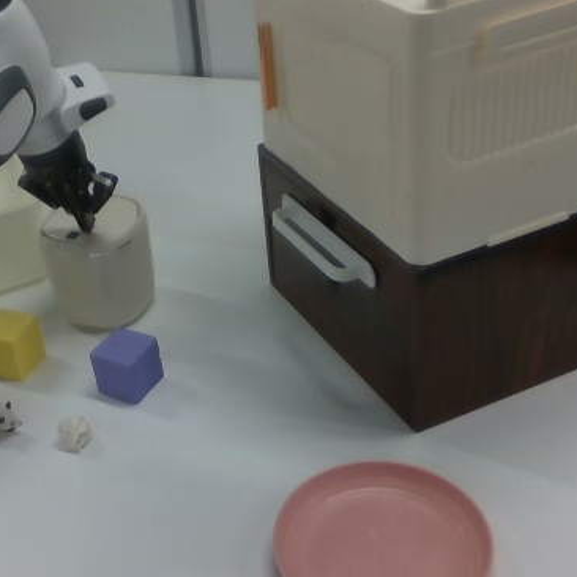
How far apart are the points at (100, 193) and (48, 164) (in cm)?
8.2
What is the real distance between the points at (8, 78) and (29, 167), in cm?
16.8
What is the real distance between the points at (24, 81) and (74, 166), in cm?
16.1
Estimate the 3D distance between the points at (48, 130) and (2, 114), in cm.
10.9
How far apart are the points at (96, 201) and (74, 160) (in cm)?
7.4
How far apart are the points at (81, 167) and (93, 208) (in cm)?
7.3
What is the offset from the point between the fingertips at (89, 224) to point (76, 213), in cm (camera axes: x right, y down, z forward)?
-1.3, -1.2, -3.2
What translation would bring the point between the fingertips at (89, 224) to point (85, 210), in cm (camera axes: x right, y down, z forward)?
0.0, -1.5, -4.3
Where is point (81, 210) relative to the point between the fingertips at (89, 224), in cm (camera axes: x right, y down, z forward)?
-0.5, -1.4, -4.8
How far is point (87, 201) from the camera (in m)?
1.164
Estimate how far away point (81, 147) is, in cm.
108.7
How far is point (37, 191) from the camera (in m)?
1.159
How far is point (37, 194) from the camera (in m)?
1.164
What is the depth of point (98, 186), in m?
1.123
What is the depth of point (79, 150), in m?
1.081
